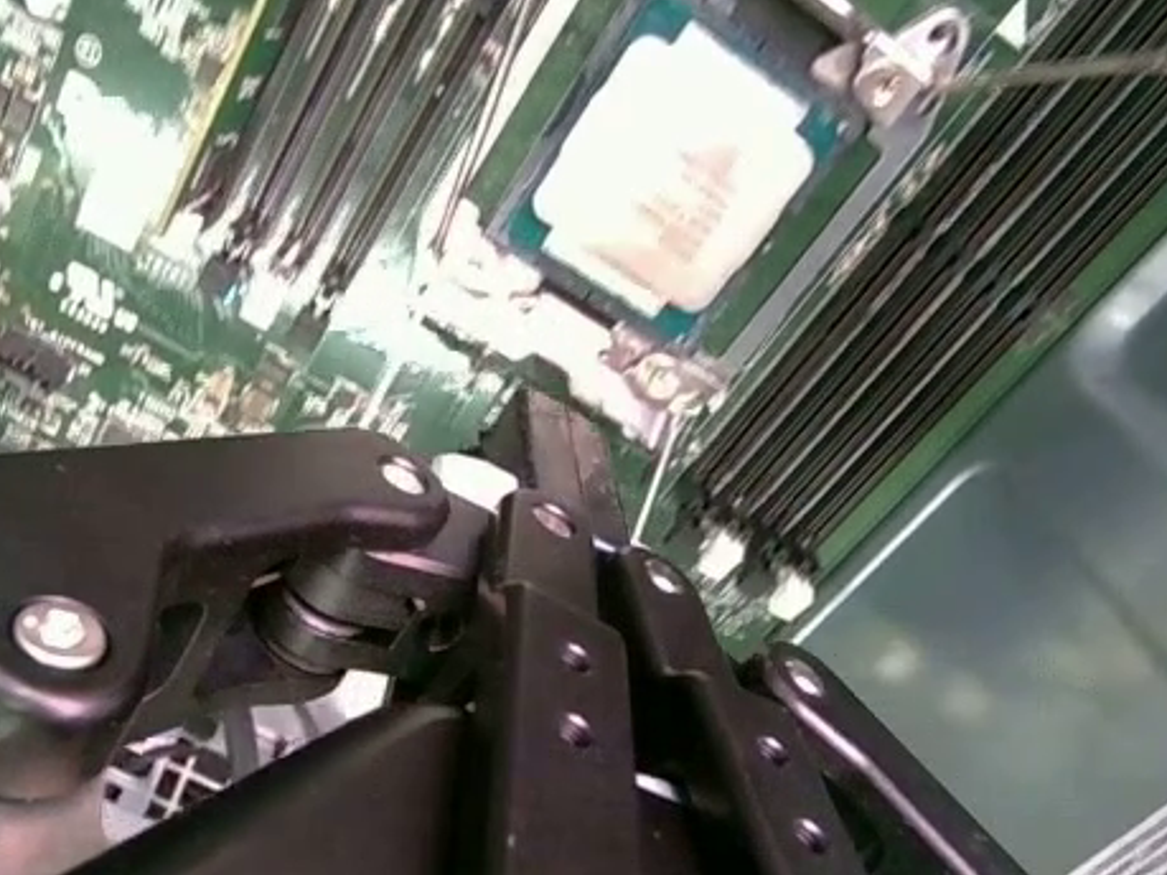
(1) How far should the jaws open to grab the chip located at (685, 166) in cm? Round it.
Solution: 4
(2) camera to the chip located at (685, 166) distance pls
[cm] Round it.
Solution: 19
